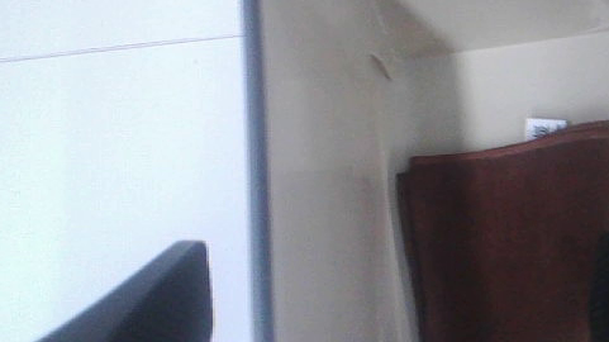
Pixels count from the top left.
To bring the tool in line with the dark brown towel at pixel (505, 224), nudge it right.
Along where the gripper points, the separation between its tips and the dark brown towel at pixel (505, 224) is 0.251 m.
